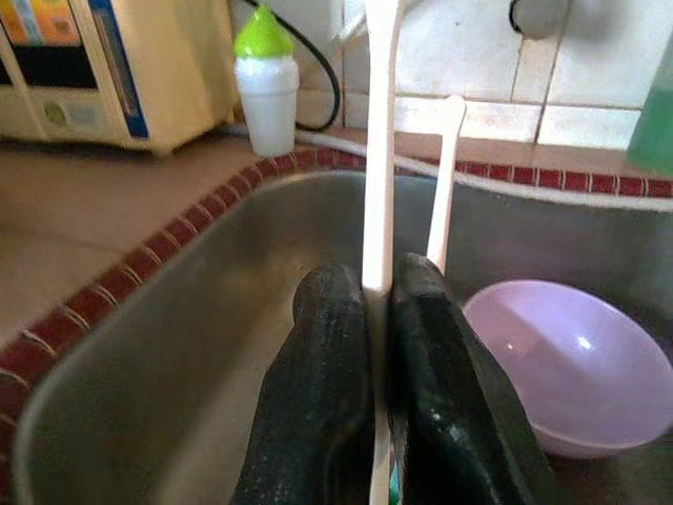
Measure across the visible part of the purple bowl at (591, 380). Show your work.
Real size ~ 13.9 cm
Endpoints: (532, 280), (631, 448)
Size in pixels = sqrt((631 - 532)**2 + (448 - 280)**2) = 195 px
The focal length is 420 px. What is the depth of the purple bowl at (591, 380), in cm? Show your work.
Distance from the camera = focal length * real size / size in pixels = 420 * 13.9 / 195 = 29.9 cm
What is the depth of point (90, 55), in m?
0.313
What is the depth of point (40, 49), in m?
0.322
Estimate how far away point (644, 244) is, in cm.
33.1
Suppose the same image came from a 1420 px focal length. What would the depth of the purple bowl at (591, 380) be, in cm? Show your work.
Distance from the camera = focal length * real size / size in pixels = 1420 * 13.9 / 195 = 101.2 cm
